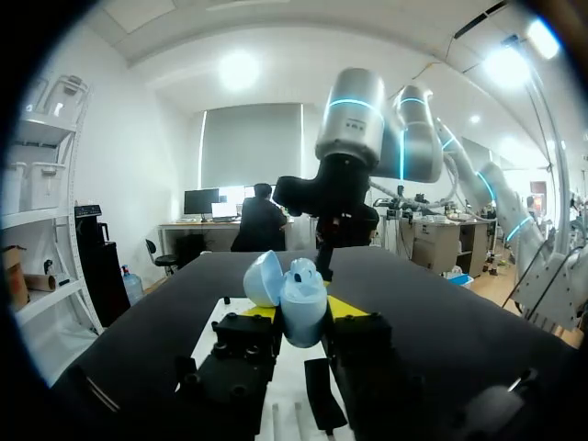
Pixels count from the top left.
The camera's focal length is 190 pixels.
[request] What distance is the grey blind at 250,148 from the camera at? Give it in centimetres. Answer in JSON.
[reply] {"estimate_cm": 255.6}
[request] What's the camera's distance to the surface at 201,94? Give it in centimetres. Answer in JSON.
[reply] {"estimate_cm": 189.1}
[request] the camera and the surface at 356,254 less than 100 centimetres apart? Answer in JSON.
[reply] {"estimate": true}
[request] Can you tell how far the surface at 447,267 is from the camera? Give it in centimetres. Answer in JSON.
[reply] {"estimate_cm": 139.8}
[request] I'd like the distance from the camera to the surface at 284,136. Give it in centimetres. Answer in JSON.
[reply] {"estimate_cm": 258.1}
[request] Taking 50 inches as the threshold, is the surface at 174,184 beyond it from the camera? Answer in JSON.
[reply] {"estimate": true}
